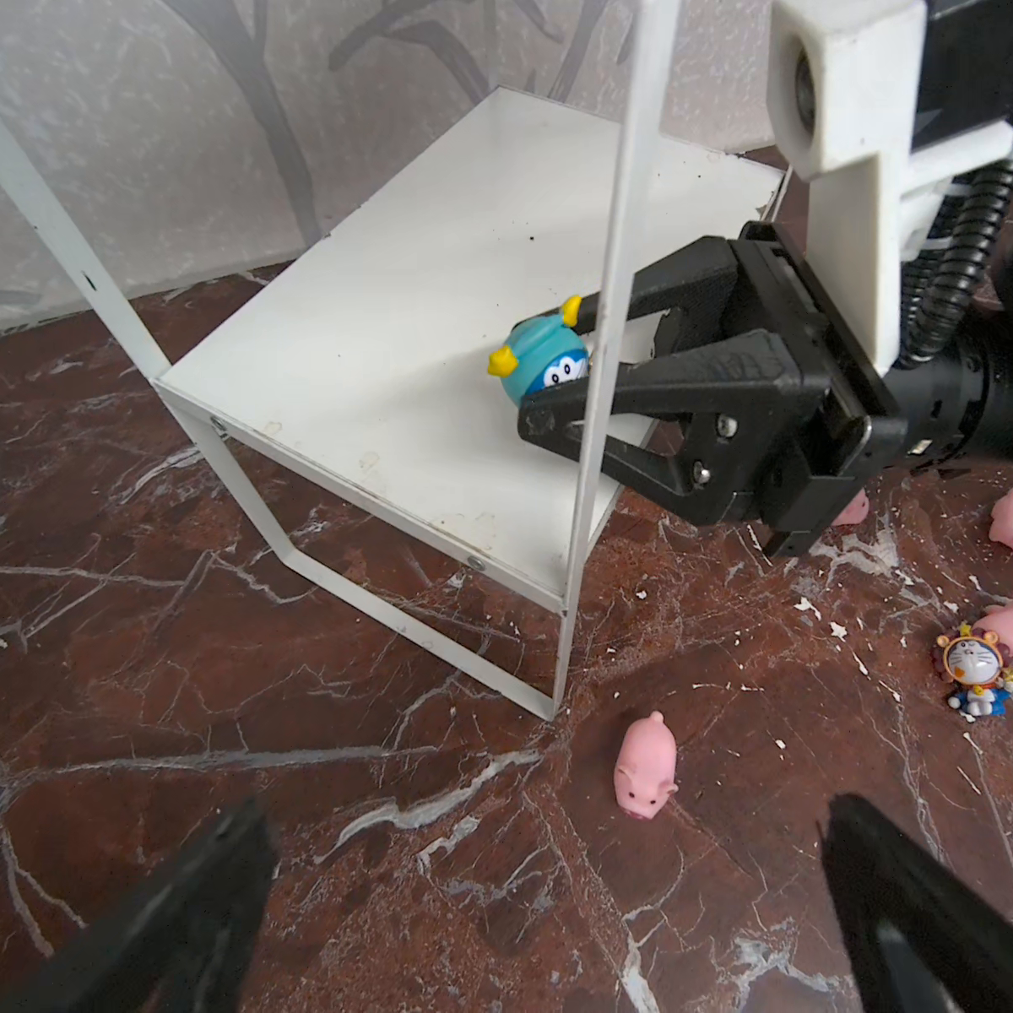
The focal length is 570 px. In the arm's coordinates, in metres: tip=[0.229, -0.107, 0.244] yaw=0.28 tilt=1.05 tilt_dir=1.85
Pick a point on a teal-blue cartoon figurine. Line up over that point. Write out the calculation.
Teal-blue cartoon figurine: pixel (532, 360)
Spot straight below the gripper: (536, 884)
Error right in the picture ≈ -0.003 m
Error up in the picture ≈ 0.120 m
Picture right, in the arm's axes = (cos(yaw), sin(yaw)) = (cos(0.28), sin(0.28)) = (0.961, 0.276)
Picture up, in the arm's axes = (-sin(yaw), cos(yaw)) = (-0.276, 0.961)
Move = error right × picture right + error up × picture up = -0.003 × (0.961, 0.276) + 0.120 × (-0.276, 0.961) = (-0.036, 0.114) m
Target = tip + move = (0.229, -0.107) + (-0.036, 0.114) = (0.193, 0.007) m
Length of the move = √((-0.036)² + 0.114²) = 0.120 m
Lined up to begin with (within 0.02 m)? 0.120 ≥ 0.02, so no
